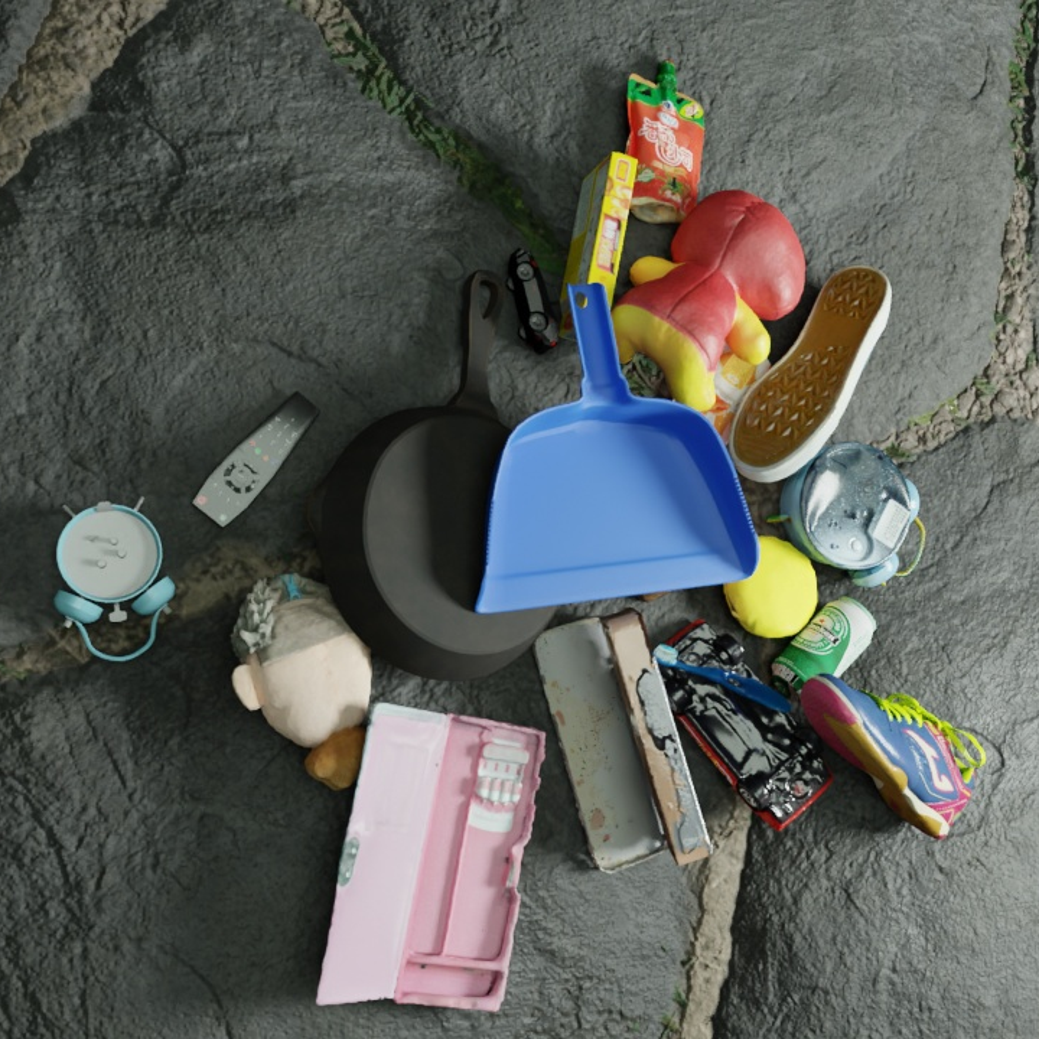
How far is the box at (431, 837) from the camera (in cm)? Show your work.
Opposite edges: (454, 714), (406, 1003)
True size ~ 23.6 cm
Size in pixels = sqrt((454 - 406)**2 + (1003 - 714)**2) = 293 px
Focal length ~ 1320 px
Depth = focal length * true size / size in pixels = 1320 * 23.6 / 293 = 106.3 cm
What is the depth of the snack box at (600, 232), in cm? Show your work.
Opposite edges: (602, 159), (570, 332)
True size ~ 15.3 cm
Size in pixels = sqrt((602 - 570)**2 + (332 - 159)**2) = 176 px
Depth = focal length * true size / size in pixels = 1320 * 15.3 / 176 = 114.8 cm
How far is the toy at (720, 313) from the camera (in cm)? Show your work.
Opposite edges: (622, 360), (782, 212)
True size ~ 19.2 cm
Size in pixels = sqrt((782 - 622)**2 + (360 - 212)**2) = 218 px
Depth = focal length * true size / size in pixels = 1320 * 19.2 / 218 = 116.3 cm
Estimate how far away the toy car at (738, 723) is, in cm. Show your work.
Opposite edges: (669, 637), (807, 809)
True size ~ 19.5 cm
Size in pixels = sqrt((807 - 669)**2 + (809 - 637)**2) = 221 px
Depth = focal length * true size / size in pixels = 1320 * 19.5 / 221 = 116.5 cm
